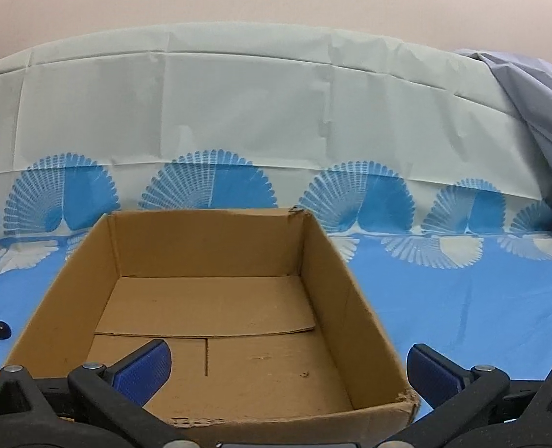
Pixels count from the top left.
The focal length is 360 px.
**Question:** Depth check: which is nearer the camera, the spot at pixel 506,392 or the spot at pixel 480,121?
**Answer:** the spot at pixel 506,392

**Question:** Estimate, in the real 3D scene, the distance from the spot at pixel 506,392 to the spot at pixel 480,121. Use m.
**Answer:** about 0.856 metres

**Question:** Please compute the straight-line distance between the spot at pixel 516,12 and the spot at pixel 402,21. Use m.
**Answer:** about 0.460 metres

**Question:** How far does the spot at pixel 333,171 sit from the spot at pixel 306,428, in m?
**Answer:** about 0.588 metres

